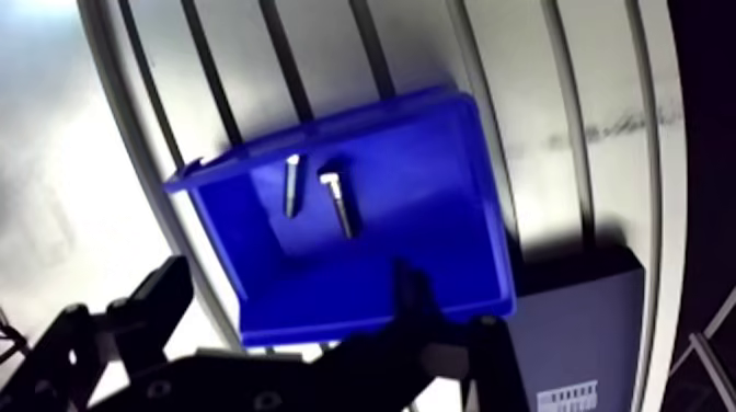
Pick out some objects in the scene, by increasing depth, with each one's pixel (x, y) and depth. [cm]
1. metal bolt: [158, 389], 8.2 cm
2. metal bolt: [331, 180], 23.2 cm
3. blue plastic bin: [417, 168], 23.7 cm
4. metal bolt: [292, 168], 24.0 cm

